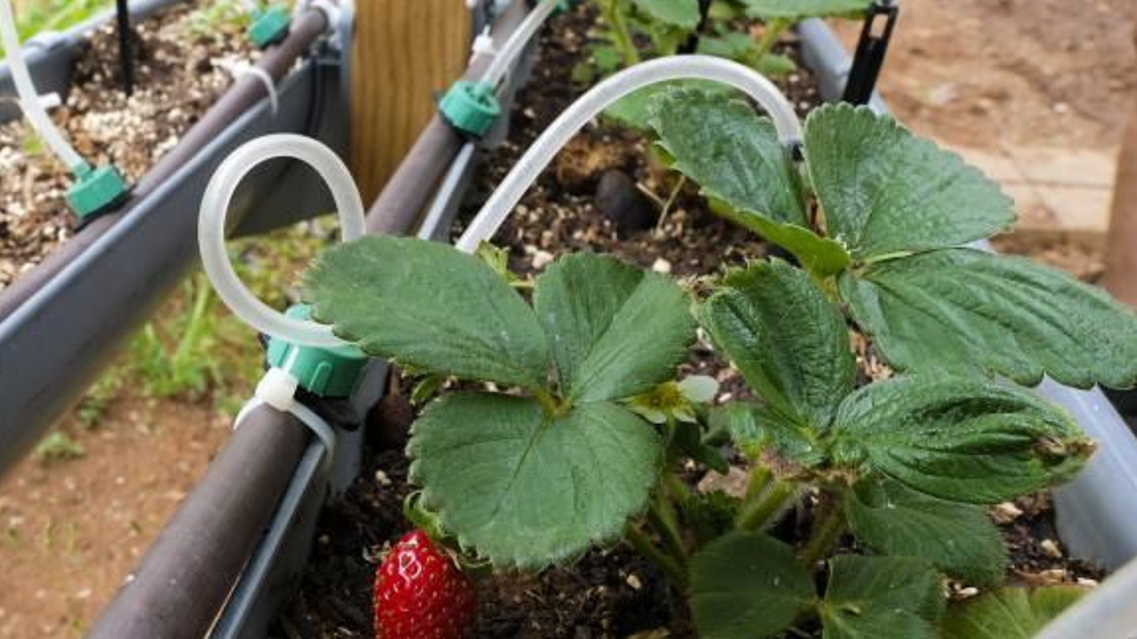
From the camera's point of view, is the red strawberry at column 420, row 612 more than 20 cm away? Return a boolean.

true

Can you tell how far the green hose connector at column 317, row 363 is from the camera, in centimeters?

41.2 cm

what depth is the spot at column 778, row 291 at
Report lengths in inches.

14.4 in

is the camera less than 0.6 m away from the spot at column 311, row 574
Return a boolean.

true

